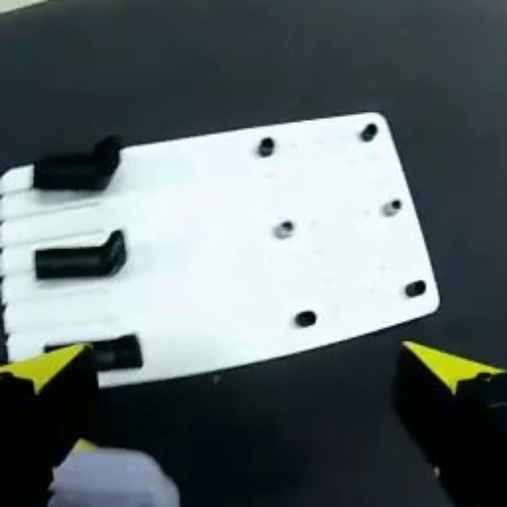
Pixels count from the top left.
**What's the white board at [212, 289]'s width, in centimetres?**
roughly 15.7 centimetres

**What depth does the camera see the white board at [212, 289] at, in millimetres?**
roughly 261 millimetres

